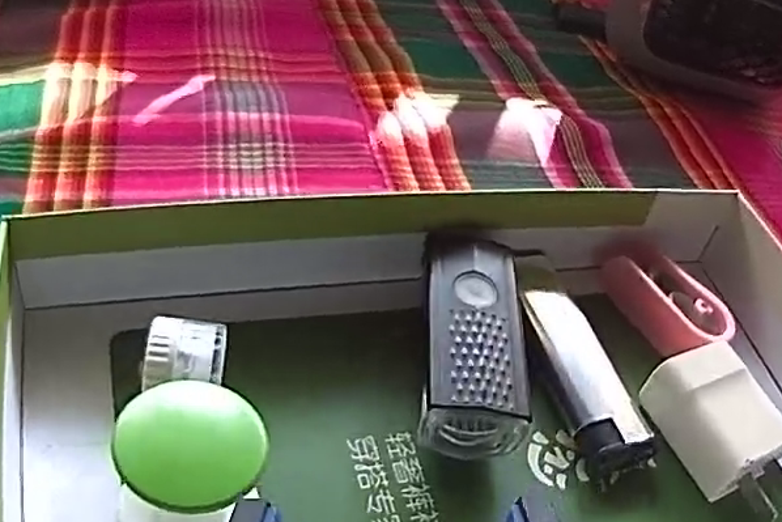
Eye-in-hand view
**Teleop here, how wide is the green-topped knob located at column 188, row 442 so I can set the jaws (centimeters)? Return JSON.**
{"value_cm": 3.3}

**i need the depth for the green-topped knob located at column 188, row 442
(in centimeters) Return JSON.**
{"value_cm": 16.5}

